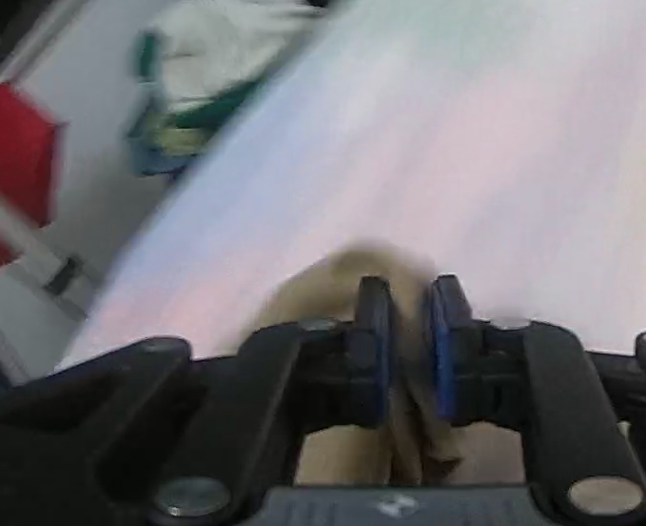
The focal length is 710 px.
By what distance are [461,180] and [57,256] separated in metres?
0.91

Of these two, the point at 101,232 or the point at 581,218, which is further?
the point at 101,232

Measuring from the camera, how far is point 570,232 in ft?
0.64

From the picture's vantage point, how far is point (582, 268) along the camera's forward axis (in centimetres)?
18.3

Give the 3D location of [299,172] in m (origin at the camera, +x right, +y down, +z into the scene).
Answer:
(-0.012, -0.045, 0.352)

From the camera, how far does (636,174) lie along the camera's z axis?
187mm

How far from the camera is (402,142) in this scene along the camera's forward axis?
29.5 cm

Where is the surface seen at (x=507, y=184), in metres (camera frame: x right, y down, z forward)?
(0.061, -0.025, 0.228)

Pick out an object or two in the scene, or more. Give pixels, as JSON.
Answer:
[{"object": "tan T-shirt", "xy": [339, 287]}]

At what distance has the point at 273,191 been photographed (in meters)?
0.36

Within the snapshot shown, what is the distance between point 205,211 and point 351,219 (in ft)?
0.47

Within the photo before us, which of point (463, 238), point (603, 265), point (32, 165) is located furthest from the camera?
point (32, 165)

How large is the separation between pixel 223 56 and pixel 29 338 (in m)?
0.82

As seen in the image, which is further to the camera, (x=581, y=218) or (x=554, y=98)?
(x=554, y=98)

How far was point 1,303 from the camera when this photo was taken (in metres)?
1.42

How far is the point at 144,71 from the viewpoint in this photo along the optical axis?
131.9 centimetres

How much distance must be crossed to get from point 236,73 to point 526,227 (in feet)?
2.82

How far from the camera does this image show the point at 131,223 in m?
1.58
